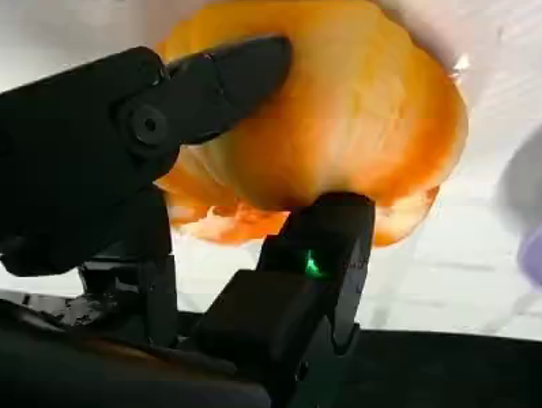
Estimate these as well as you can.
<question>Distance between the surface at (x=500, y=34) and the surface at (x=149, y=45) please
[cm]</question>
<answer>10.5 centimeters.</answer>
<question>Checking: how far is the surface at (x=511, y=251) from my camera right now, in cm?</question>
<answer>29.0 centimeters.</answer>
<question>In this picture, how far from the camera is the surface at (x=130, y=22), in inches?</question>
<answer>6.6 inches.</answer>
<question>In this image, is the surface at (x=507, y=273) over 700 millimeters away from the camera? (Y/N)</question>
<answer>N.</answer>
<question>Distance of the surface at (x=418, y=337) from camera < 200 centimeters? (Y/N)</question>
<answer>Y.</answer>
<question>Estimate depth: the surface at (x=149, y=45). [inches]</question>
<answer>6.9 inches.</answer>
